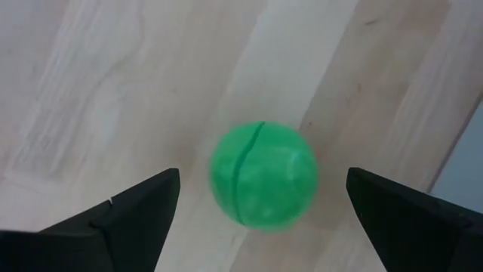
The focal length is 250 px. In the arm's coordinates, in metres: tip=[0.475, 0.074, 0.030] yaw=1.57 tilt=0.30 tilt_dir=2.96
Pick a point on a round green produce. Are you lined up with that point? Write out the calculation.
Round green produce: at (263, 176)
Where the gripper would land: (266, 180)
Gap right in the image ≈ -0.004 m
Gap up in the image ≈ 0.006 m
Image right, in the arm's axes = (cos(yaw), sin(yaw)) = (cos(1.57), sin(1.57)) = (0.001, 1.000)
Image up, in the arm's axes = (-sin(yaw), cos(yaw)) = (-1.000, 0.001)
Move = gap right × image right + gap up × image up = -0.004 × (0.001, 1.000) + 0.006 × (-1.000, 0.001) = (-0.006, -0.004) m
Goal = tip + move = (0.475, 0.074) + (-0.006, -0.004) = (0.469, 0.070) m
Length of the move = √((-0.006)² + (-0.004)²) = 0.007 m
Lined up (within 0.02 m)? 0.007 < 0.02, so yes
